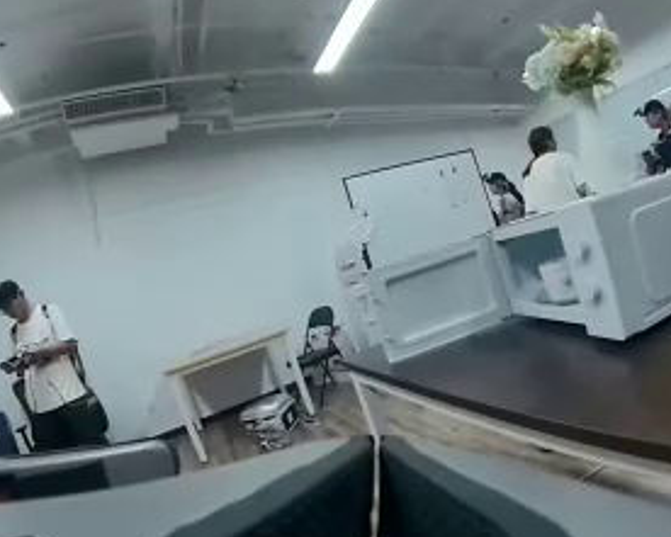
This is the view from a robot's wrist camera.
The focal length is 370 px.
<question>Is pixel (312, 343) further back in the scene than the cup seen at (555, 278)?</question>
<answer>yes</answer>
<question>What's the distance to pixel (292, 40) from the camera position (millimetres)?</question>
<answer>3766 millimetres</answer>
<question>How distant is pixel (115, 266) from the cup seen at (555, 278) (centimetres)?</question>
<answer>386 centimetres</answer>
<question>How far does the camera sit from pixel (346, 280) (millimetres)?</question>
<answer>4186 millimetres</answer>
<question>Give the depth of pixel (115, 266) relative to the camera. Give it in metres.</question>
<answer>3.48 metres</answer>
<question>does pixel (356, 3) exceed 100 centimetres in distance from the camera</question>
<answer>yes</answer>
